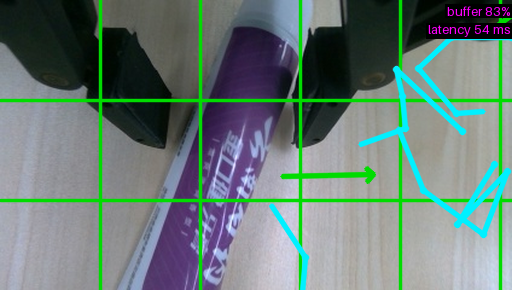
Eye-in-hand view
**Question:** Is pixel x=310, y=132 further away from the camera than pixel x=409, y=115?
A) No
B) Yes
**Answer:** A)

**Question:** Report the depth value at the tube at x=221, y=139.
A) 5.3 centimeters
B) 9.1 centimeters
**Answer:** B)

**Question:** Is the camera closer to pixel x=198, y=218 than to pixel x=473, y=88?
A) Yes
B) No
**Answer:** A)

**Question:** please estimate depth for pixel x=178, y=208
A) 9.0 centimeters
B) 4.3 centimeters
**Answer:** A)

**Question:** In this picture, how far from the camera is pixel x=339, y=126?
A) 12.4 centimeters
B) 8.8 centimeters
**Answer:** A)

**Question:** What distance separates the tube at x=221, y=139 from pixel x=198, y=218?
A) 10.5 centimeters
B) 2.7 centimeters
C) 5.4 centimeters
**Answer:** B)

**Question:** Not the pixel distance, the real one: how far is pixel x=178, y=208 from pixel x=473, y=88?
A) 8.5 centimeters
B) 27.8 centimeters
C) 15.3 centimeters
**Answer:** C)

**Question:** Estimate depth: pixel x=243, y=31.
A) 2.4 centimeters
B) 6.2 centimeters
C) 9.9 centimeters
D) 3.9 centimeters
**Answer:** C)

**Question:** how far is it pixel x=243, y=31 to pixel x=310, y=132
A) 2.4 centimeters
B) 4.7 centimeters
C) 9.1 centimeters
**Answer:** B)

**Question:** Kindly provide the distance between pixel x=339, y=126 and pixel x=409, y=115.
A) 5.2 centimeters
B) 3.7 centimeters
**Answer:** B)

